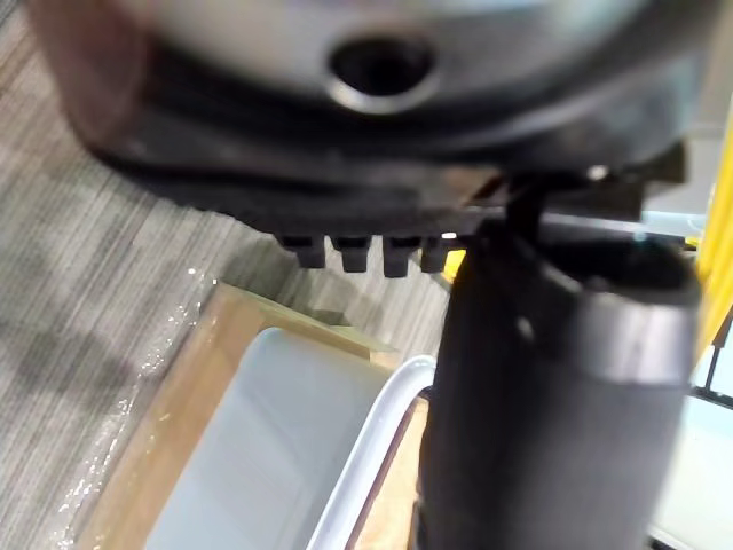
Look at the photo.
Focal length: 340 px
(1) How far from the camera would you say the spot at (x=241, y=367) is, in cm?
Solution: 55.9 cm
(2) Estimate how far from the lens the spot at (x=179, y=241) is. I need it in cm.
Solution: 63.6 cm
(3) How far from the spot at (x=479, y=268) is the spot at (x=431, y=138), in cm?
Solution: 2.1 cm
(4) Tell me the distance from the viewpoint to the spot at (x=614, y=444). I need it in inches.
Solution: 1.7 in
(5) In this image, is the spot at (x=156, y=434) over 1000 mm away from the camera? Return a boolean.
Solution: false
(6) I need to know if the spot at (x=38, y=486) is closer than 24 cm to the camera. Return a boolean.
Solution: false
